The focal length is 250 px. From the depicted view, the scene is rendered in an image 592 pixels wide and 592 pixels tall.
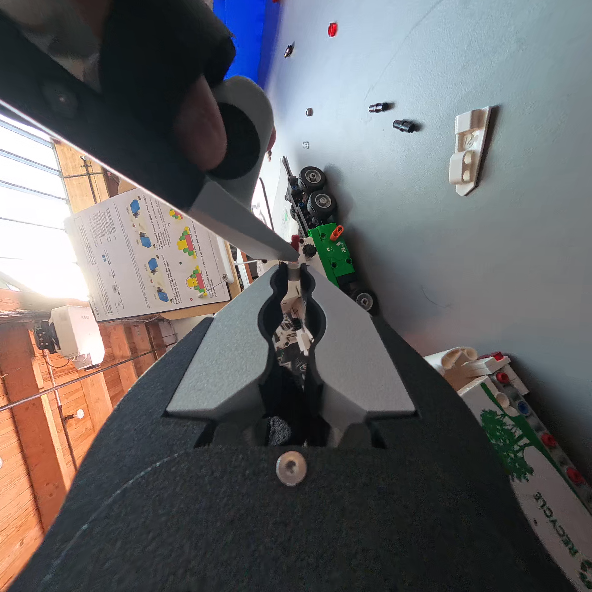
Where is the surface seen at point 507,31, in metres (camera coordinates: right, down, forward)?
(0.087, -0.109, 0.102)

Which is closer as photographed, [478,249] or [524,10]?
[524,10]

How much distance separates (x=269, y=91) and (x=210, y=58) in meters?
0.371

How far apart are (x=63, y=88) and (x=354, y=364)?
4.07 inches

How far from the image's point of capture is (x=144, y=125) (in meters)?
0.074

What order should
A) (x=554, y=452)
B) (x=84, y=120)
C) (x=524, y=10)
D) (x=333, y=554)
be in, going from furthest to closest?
1. (x=554, y=452)
2. (x=524, y=10)
3. (x=84, y=120)
4. (x=333, y=554)

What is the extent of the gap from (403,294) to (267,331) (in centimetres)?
15.2

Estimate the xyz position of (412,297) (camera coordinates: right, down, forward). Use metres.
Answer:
(0.093, 0.001, 0.197)

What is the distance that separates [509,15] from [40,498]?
15.059 feet

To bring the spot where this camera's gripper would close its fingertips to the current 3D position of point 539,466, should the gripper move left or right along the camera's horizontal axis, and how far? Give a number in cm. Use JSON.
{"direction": "right", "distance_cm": 11.3}

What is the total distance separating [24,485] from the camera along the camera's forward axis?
2.678m

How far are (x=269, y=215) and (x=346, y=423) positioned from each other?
0.544 m

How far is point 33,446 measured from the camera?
276.9cm

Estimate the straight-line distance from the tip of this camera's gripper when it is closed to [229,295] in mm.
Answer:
427

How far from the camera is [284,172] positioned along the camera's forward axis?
38.8cm

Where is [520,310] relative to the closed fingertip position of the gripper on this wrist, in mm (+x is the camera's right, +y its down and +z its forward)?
(114, 22, -27)

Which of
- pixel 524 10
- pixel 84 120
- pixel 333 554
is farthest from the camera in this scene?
pixel 524 10

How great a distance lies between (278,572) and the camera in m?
0.038

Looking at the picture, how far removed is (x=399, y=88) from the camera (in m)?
0.158

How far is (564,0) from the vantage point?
0.086 meters

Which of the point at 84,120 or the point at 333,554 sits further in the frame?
the point at 84,120

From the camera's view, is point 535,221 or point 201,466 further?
point 535,221

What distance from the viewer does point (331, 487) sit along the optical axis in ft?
0.155

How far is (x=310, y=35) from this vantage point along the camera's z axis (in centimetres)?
23.1

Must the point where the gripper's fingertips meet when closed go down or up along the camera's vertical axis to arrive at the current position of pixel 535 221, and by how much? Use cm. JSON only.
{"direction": "up", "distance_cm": 1.9}

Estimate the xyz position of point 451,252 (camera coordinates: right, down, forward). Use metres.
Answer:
(0.096, -0.027, 0.154)

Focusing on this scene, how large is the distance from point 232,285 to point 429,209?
1.484 feet
